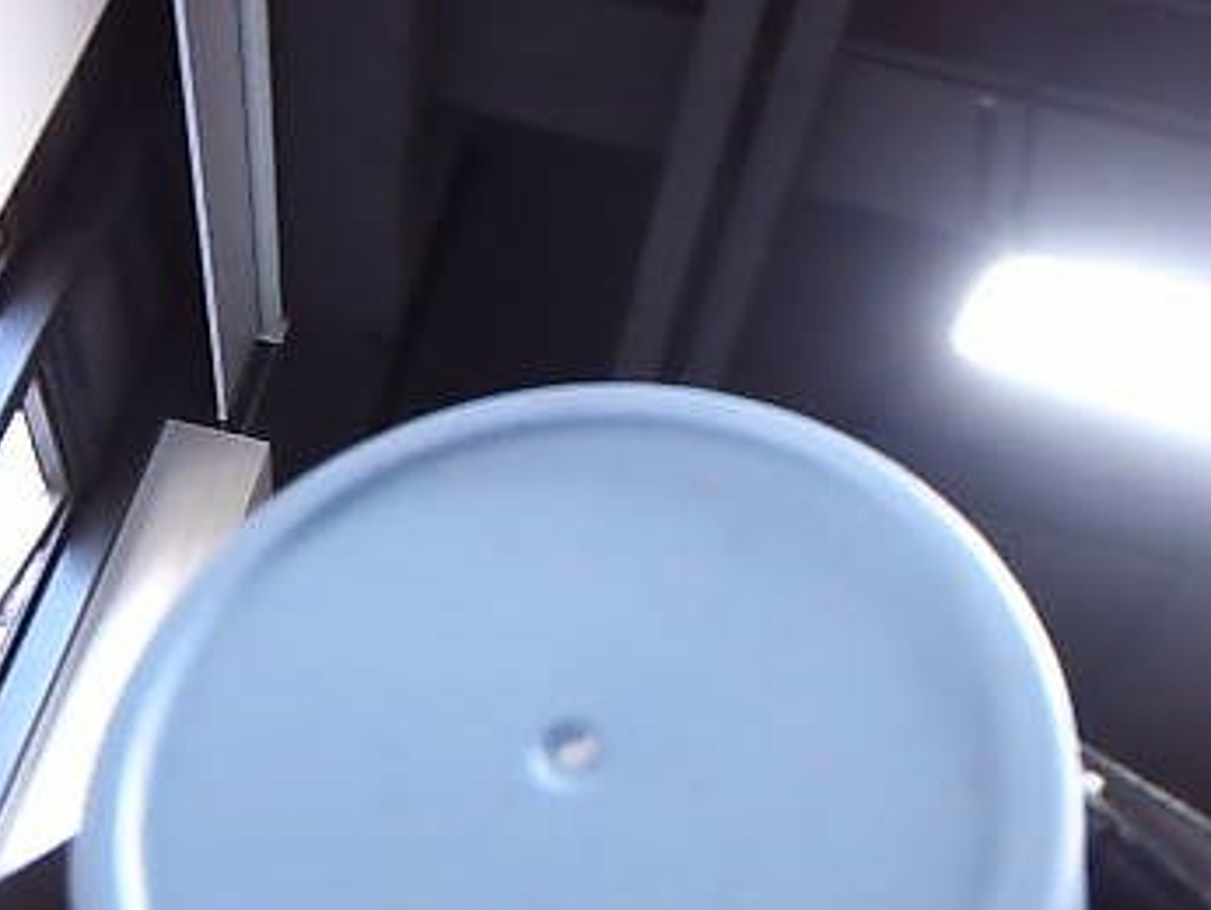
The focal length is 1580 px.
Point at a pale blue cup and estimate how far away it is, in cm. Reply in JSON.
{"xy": [575, 792], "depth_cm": 9.1}
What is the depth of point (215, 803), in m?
0.093
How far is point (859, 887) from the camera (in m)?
0.086
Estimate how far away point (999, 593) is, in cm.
9.8
